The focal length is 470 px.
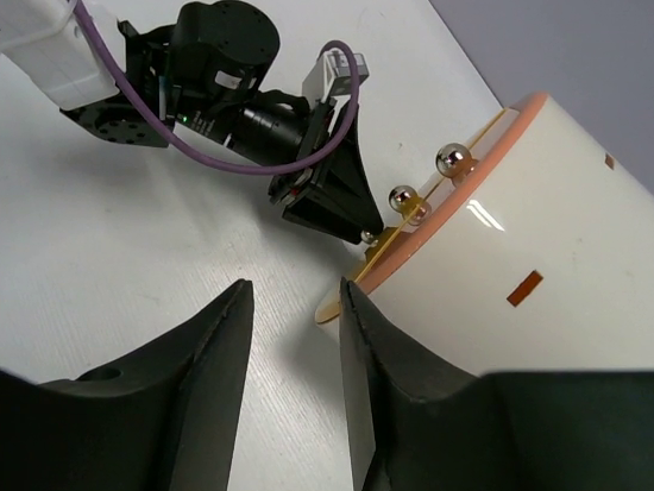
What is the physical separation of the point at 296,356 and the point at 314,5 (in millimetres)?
439

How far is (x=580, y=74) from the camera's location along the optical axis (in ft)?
1.67

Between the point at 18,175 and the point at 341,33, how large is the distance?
40.4 centimetres

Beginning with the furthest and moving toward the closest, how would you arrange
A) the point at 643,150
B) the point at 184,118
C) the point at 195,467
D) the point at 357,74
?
1. the point at 643,150
2. the point at 357,74
3. the point at 184,118
4. the point at 195,467

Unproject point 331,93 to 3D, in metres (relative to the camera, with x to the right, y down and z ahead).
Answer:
(0.004, -0.138, 0.422)

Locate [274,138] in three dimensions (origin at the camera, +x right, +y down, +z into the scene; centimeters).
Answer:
(-4.5, -9.1, 39.4)

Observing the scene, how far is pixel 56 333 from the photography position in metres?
0.40

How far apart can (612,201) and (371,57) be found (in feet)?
1.30

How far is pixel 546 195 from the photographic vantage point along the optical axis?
0.25m

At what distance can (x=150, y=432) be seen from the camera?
5.7 cm

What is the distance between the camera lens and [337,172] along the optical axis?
15.76 inches

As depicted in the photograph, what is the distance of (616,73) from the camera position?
0.48 meters

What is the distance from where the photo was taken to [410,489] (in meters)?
0.06

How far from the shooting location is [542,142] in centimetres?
26.4

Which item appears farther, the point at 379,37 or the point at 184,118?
the point at 379,37

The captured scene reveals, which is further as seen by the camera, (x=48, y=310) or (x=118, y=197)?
(x=118, y=197)

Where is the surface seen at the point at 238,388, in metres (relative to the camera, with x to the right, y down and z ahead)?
(-0.023, 0.037, 0.122)

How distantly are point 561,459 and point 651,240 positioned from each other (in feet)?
0.96

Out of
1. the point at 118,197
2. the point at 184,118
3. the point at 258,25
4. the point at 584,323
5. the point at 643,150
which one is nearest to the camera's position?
the point at 584,323

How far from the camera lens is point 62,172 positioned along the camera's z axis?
0.45 meters

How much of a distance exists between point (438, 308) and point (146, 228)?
12.24 inches

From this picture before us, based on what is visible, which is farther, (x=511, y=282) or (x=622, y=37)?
(x=622, y=37)

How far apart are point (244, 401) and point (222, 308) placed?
33.5 centimetres
